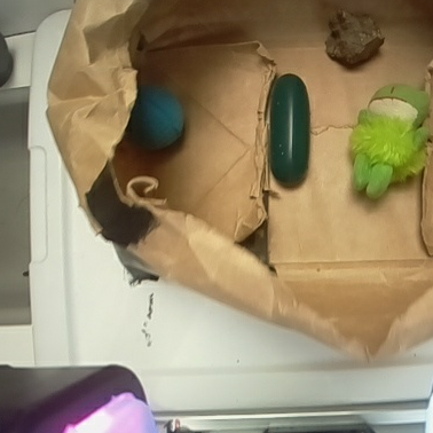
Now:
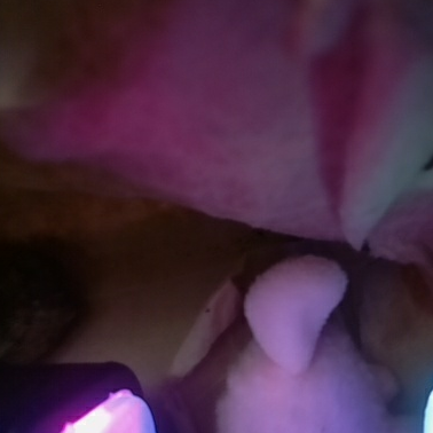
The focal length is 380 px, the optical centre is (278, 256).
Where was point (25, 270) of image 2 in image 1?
[373, 20]
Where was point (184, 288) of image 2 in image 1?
[421, 50]
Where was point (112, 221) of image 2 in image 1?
[398, 13]
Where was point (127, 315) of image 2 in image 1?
[396, 54]
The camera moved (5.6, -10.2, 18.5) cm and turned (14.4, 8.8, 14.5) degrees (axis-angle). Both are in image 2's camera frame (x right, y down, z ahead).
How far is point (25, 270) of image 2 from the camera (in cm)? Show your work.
Same point in image 1: (373, 20)
Lens distortion: too large to triangulate
Depth by eye ~ 9.6 cm
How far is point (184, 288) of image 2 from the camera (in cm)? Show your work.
Same point in image 1: (421, 50)
Lens distortion: too large to triangulate
Depth by eye ~ 11.6 cm
